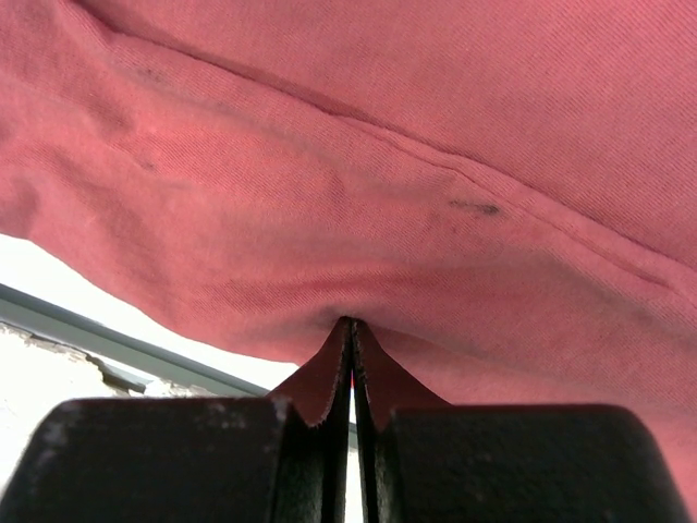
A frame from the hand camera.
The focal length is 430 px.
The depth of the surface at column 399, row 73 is 3.9 inches.
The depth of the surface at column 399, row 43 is 3.8 inches.
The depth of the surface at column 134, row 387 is 7.4 inches.
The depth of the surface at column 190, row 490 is 1.2 inches.
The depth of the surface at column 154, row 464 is 1.2 inches.
